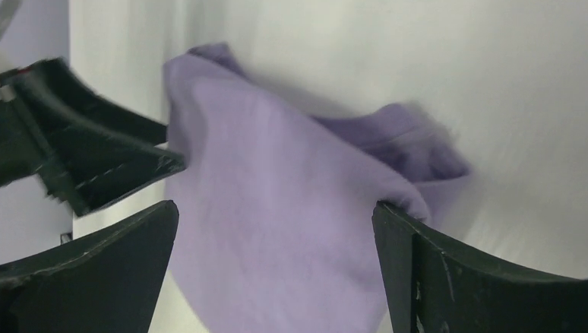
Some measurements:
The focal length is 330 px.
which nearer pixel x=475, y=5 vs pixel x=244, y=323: pixel x=475, y=5
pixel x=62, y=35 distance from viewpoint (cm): 59
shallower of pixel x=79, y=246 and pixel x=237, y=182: pixel x=79, y=246
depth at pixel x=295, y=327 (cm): 21
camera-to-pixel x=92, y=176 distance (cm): 23
